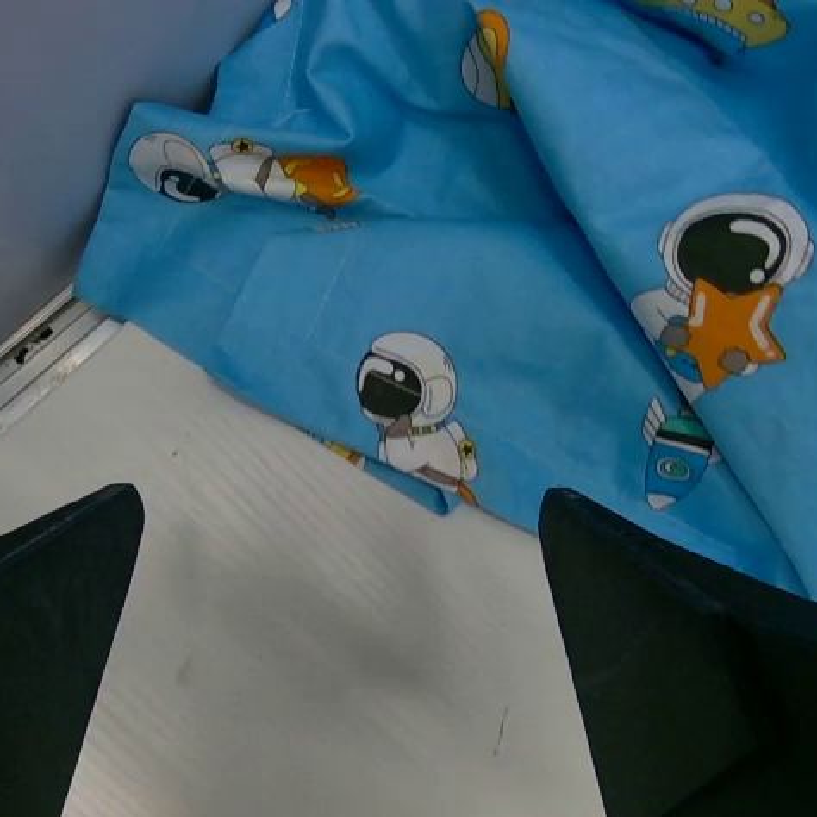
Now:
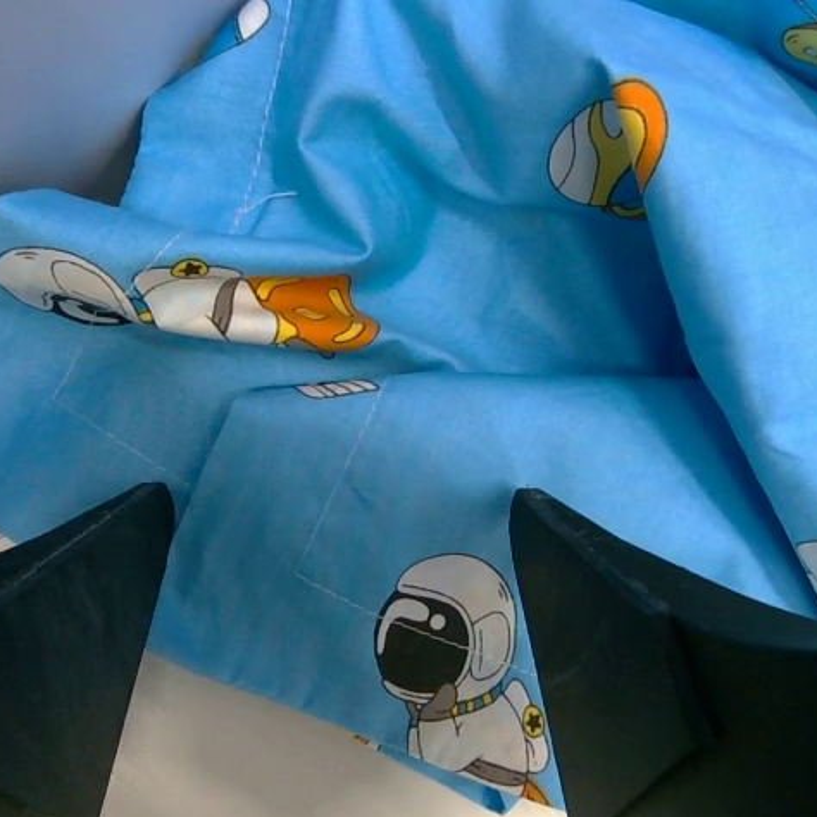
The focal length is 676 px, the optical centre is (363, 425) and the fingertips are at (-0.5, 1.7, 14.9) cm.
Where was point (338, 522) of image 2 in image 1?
[334, 308]
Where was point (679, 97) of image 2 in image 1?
[522, 21]
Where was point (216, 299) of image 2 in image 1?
[259, 169]
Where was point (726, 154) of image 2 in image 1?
[548, 50]
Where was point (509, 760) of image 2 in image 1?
[448, 470]
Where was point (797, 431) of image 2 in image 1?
[608, 218]
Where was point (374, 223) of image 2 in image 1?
[355, 122]
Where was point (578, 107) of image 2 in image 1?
[467, 34]
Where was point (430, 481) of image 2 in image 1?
[393, 282]
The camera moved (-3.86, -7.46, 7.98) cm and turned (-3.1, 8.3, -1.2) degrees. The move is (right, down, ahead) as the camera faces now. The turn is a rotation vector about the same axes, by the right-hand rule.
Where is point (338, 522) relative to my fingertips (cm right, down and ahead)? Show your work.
Match in image 1: (334, 308)
Lens distortion: small
Without the rotation = (334, 308) rotated by (3.1, -8.3, 1.2) degrees = (237, 266)
Parallax in y = 266 - 522 = -256 px
Pixels from centre = 266 - 425 = -159 px
Depth = (focal length * move down - pixels from centre * move ahead) / parallax = (676 * (-7.46) - (-159) * 7.98) / (-256) = (-5042.96 - (-1268.82)) / (-256) = -3774.14 / (-256) = 14.7 cm
Right of the camera = (x - centre x) * depth / focal length = (338 - 363) * 14.7 / 676 = -0.5 cm
Down from the camera = (y - centre y) * depth / focal length = (522 - 425) * 14.7 / 676 = 2.1 cm
Offset = (right, down, depth) - fingertips = (-0.5, 2.1, 14.7) - (-0.5, 1.7, 14.9) = (0.0, 0.4, -0.2) cm
Between the fingers? yes
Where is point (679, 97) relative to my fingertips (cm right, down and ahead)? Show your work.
Match in image 1: (522, 21)
Lens distortion: small
Without the rotation = (522, 21) rotated by (3.1, -8.3, 1.2) degrees = (434, -17)
Parallax in x = 434 - 679 = -245 px
Pixels from centre = 434 - 363 = 71 px
Depth = (focal length * move right - pixels from centre * move ahead) / parallax = (676 * (-3.86) - 71 * 7.98) / (-245) = (-2609.36 - 566.58) / (-245) = -3175.94 / (-245) = 13.0 cm
Right of the camera ≈ 6.2 cm
Down from the camera ≈ -6.4 cm
Offset = (right, down, depth) - fingertips = (6.2, -6.4, 13.0) - (-0.5, 1.7, 14.9) = (6.7, -8.1, -1.9) cm
Between the fingers? no
